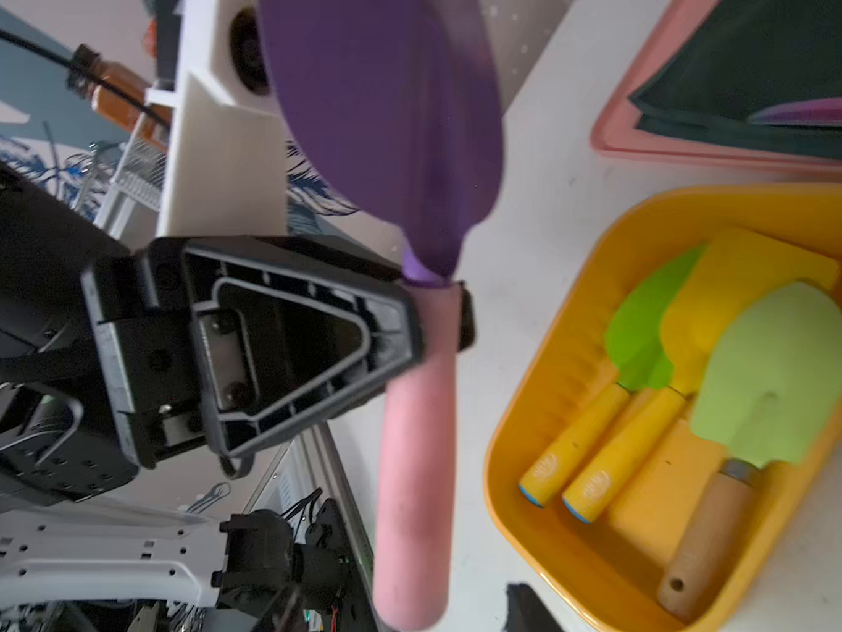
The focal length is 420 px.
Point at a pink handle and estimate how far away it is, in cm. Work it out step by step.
Position in the image: (417, 467)
Edges: (407, 630), (428, 288)
Size in pixels = √((428 − 407)² + (630 − 288)²) = 343 px
True size ≈ 8.9 cm
Depth = focal length × true size / size in pixels = 420 × 8.9 / 343 = 10.9 cm
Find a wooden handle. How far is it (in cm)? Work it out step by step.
Position in the image: (692, 575)
Edges: (675, 615), (746, 464)
Size in pixels = √((746 − 675)² + (615 − 464)²) = 167 px
True size ≈ 8.9 cm
Depth = focal length × true size / size in pixels = 420 × 8.9 / 167 = 22.4 cm
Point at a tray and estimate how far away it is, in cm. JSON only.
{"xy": [602, 562], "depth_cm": 27.8}
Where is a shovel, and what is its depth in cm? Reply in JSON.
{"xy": [779, 366], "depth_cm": 23.3}
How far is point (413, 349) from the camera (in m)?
0.091
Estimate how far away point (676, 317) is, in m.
0.273
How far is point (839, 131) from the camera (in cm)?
26.5
